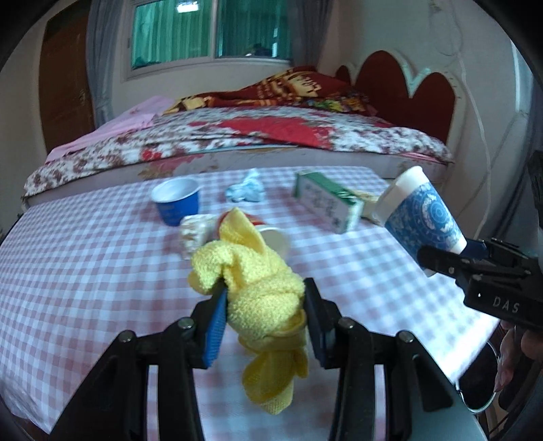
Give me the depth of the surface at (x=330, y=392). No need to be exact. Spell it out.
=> thirteen centimetres
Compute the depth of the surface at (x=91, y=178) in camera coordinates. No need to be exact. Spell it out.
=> forty-two centimetres
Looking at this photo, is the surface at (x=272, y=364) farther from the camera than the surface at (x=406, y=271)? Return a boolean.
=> false
